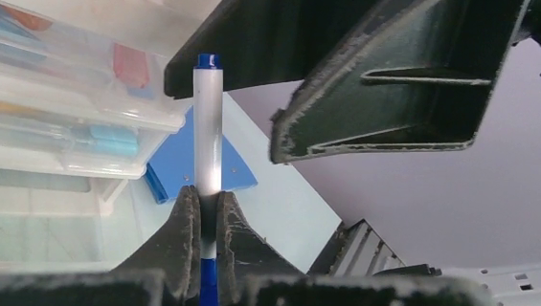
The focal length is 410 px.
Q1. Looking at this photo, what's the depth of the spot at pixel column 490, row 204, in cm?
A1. Seen from the camera, the spot at pixel column 490, row 204 lies at a depth of 64.8 cm.

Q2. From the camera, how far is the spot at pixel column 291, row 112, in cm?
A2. The camera sees the spot at pixel column 291, row 112 at a depth of 11.6 cm.

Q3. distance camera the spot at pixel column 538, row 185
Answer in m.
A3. The range from the camera to the spot at pixel column 538, row 185 is 0.614 m.

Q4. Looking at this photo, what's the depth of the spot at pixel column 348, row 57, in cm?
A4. The spot at pixel column 348, row 57 lies at roughly 12.0 cm from the camera.

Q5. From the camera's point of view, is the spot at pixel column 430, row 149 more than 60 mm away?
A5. Yep

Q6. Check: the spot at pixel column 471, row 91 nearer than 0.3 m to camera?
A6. Yep

